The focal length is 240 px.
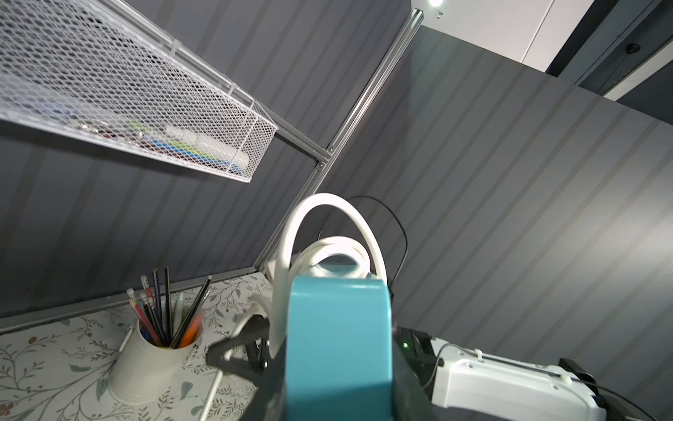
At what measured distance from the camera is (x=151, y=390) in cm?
36.8

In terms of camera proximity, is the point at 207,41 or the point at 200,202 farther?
the point at 200,202

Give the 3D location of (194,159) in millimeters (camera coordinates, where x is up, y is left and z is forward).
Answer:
(68, 201, 334)

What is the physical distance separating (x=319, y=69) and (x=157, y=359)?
0.607 m

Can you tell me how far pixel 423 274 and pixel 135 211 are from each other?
0.688 meters

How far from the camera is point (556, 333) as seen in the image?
558 mm

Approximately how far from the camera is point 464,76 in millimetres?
673

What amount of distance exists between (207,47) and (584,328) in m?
0.930

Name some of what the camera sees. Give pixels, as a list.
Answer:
- thick white cord (324, 199)

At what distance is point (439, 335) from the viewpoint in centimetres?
65.2

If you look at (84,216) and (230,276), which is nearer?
(84,216)

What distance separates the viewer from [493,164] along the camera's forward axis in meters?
0.631

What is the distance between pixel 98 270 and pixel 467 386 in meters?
0.630

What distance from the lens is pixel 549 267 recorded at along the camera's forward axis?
0.571 m

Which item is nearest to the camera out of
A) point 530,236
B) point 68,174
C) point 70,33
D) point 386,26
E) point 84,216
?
point 70,33

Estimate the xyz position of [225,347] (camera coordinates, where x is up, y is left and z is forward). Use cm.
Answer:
(-14.4, 12.5, 26.4)

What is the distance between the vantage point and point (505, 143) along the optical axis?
62.4 centimetres

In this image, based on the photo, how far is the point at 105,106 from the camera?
284mm
